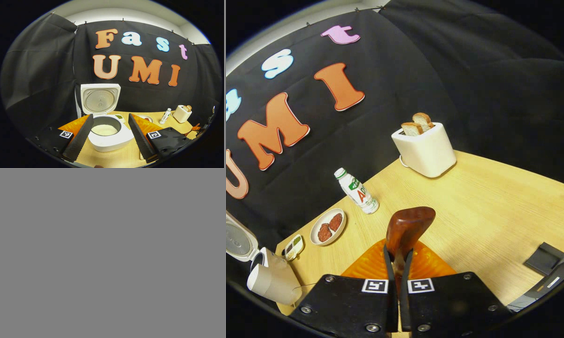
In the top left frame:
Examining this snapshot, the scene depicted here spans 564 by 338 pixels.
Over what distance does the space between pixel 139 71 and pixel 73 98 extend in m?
0.938

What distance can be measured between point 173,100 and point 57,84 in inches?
52.76

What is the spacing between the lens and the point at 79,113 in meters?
1.094

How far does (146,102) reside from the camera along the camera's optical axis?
28.73 inches

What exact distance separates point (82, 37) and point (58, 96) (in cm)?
83.4

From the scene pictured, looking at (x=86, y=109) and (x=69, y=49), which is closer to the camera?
(x=86, y=109)

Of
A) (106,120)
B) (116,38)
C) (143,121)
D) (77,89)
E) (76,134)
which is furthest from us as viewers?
(77,89)

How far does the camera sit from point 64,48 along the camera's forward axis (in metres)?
0.603

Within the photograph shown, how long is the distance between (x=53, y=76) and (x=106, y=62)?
55.0 centimetres

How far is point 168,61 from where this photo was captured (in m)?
0.600

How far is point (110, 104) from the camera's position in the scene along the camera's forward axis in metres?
0.506

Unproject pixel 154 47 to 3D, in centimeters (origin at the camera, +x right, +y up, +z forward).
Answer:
(44.2, 43.2, 60.1)

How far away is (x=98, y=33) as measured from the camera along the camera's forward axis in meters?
0.656

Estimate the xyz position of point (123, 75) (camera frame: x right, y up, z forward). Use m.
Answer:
(0.111, 0.097, 0.719)

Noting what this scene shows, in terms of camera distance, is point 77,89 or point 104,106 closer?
point 104,106

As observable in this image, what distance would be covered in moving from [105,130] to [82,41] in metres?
1.061

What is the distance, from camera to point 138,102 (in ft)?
2.438

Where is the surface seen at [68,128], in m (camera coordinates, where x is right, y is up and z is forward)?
(-0.064, -0.075, 0.078)

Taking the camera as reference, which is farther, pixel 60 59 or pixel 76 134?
pixel 60 59

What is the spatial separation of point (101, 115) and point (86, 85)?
297 mm

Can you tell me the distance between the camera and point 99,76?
2.491 ft

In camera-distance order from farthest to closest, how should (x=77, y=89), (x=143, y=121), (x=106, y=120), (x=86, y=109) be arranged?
(x=77, y=89), (x=106, y=120), (x=86, y=109), (x=143, y=121)

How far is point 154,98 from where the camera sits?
70.5 cm
